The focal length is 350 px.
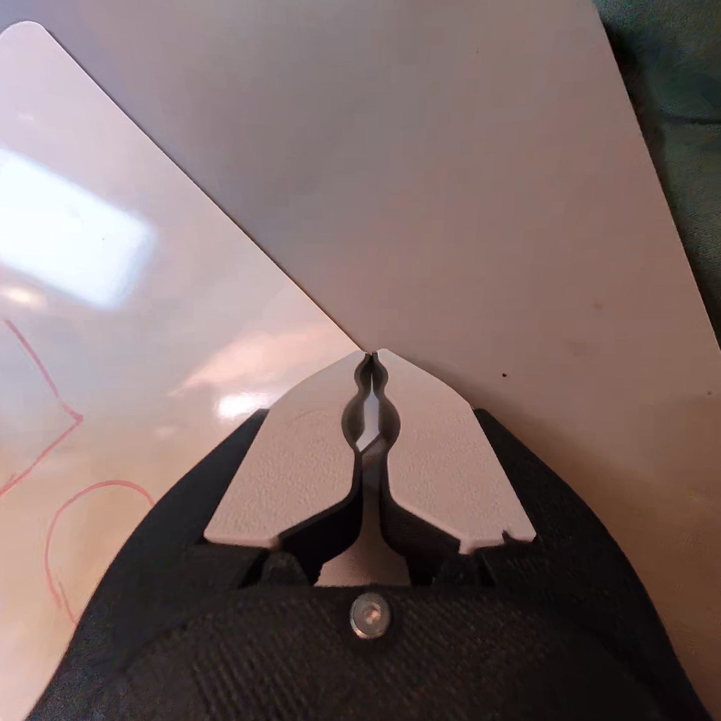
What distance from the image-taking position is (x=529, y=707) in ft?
0.127

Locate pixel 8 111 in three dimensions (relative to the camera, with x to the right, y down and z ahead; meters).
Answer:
(-0.200, -0.141, 0.213)

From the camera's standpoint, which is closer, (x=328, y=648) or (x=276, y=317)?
(x=328, y=648)

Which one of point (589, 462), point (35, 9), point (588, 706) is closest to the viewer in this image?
point (588, 706)

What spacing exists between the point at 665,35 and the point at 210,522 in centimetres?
22.4

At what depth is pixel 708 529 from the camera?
4.54 inches

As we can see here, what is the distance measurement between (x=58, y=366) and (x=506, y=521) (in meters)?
0.214

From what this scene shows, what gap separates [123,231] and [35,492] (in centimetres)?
13.5

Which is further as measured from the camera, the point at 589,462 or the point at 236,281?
the point at 236,281

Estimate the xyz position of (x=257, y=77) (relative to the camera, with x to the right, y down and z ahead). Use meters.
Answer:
(-0.051, -0.142, 0.185)

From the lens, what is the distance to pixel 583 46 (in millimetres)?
155

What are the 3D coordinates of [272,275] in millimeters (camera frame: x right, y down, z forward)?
(-40, -39, 165)

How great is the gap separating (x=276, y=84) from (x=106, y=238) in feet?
0.379

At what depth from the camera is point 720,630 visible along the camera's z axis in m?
0.109

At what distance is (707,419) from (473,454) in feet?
0.358

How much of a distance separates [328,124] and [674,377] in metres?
0.185

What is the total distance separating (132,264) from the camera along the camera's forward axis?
181 mm

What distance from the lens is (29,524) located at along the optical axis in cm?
16.7

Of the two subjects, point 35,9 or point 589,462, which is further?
point 35,9

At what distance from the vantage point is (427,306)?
14.9cm

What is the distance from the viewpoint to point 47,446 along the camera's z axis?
0.173 meters

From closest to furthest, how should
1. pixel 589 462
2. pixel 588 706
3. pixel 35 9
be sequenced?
pixel 588 706 < pixel 589 462 < pixel 35 9

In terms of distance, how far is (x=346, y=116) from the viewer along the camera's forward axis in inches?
6.75
